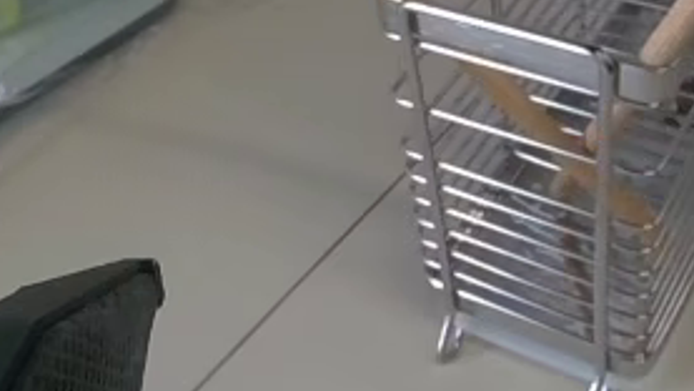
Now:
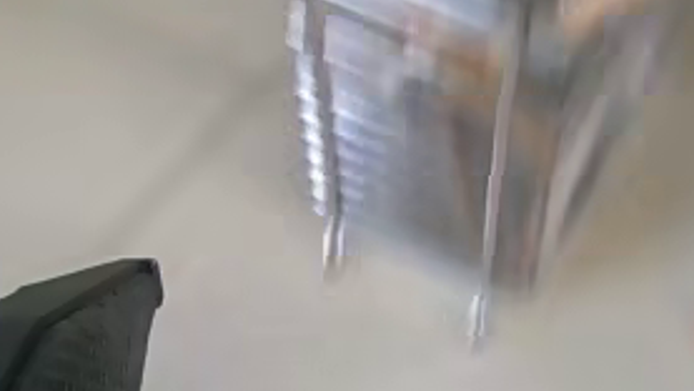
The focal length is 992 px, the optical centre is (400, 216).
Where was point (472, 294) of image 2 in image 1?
[590, 381]
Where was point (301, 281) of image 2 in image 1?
[420, 374]
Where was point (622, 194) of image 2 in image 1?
out of view
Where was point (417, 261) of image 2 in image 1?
[534, 352]
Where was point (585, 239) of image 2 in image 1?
out of view
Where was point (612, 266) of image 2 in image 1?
out of view
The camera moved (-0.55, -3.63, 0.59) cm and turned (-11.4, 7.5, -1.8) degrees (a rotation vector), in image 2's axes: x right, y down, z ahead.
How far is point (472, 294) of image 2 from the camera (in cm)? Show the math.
Match in image 1: (590, 381)
Lens distortion: small
Corrected for the turn = (590, 381) rotated by (11.4, -7.5, 1.8) degrees = (454, 185)
Shift in y = 185 − 294 = -109 px
Pixels from centre = 185 − 216 = -31 px
Depth = (focal length × move down − pixels from centre × move ahead) ÷ shift = (992 × (-3.63) − (-31) × 0.59) ÷ (-109) = (-3600.96 − (-18.29)) ÷ (-109) = -3582.67 ÷ (-109) = 32.9 cm
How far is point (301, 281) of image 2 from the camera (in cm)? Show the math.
Match in image 1: (420, 374)
Lens distortion: small
Corrected for the turn = (420, 374) rotated by (11.4, -7.5, 1.8) degrees = (288, 174)
Shift in y = 174 − 281 = -107 px
Pixels from centre = 174 − 216 = -42 px
Depth = (focal length × move down − pixels from centre × move ahead) ÷ shift = (992 × (-3.63) − (-42) × 0.59) ÷ (-107) = (-3600.96 − (-24.78)) ÷ (-107) = -3576.18 ÷ (-107) = 33.4 cm
